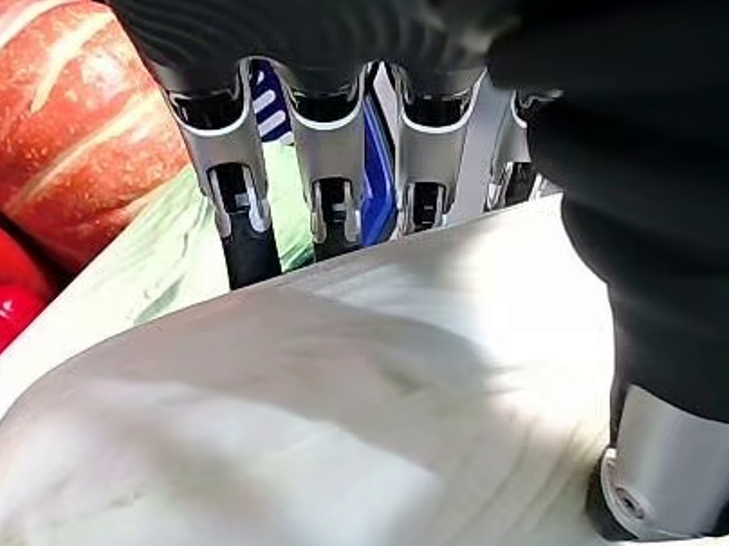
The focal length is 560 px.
Depth ordering question: pixel <316, 107> in front of pixel <354, 482> relative to the camera? -> nope
Is pixel <332, 404> farther from the camera than pixel <708, 462>, or is it the other way around? -> It would be pixel <332, 404>.
From pixel <316, 107>, how far is pixel <531, 143> (inches)? -> My estimate is 2.5 in.
Depth of pixel <531, 143> from the viewer (inches)? -> It's about 2.6 in away.
